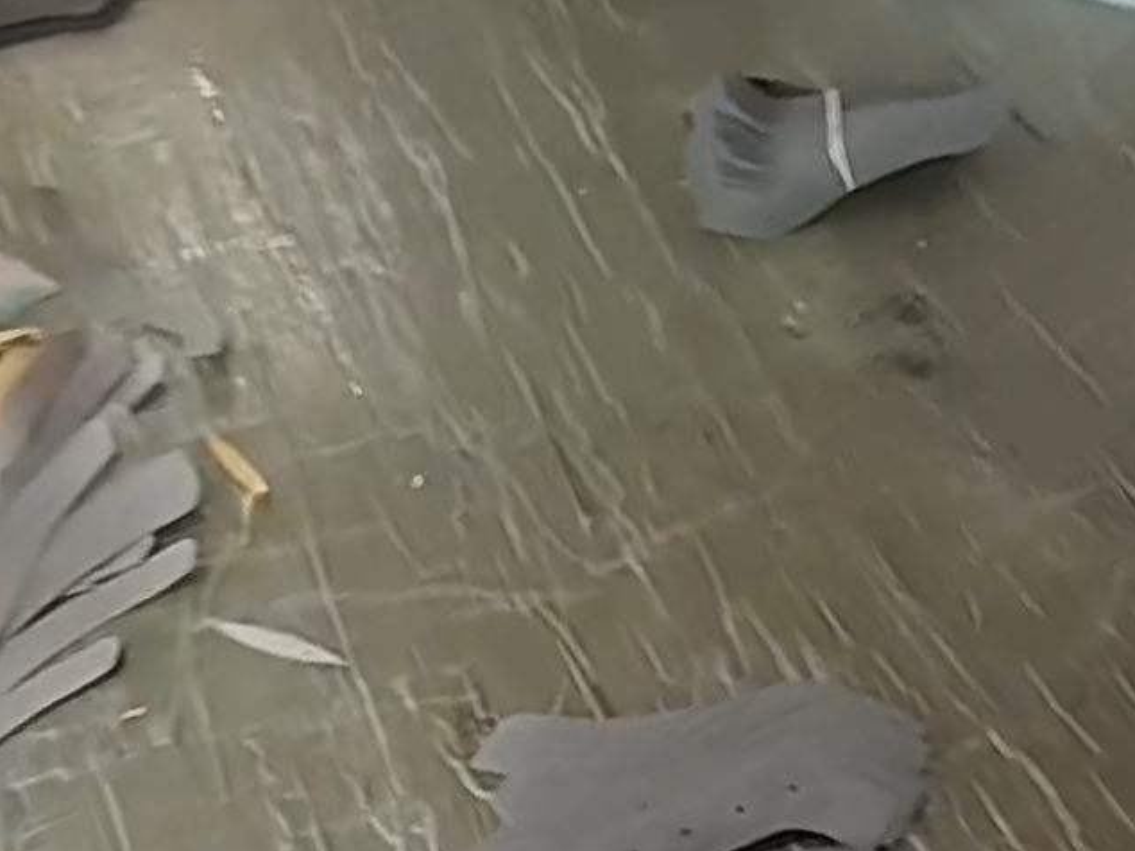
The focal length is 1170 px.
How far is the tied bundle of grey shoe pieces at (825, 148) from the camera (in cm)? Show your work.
Edges: (688, 112), (1001, 126)
Real size ≈ 17.8 cm
Apparent size = √((1001 − 688)² + (126 − 112)²) = 313 px
Depth = focal length × real size ÷ apparent size = 1170 × 17.8 ÷ 313 = 66.5 cm
